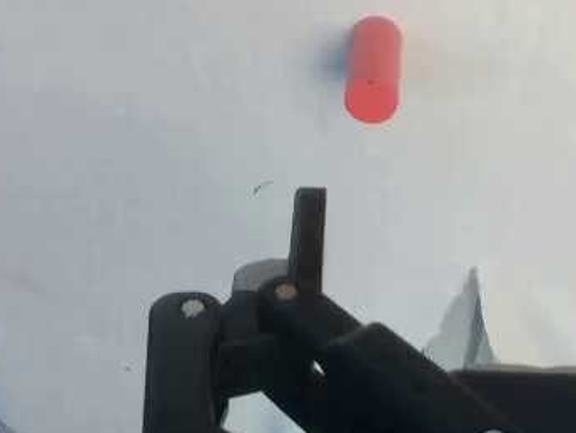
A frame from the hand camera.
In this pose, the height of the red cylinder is 0.061 m.
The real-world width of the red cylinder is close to 0.028 m.
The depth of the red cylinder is 0.525 m.
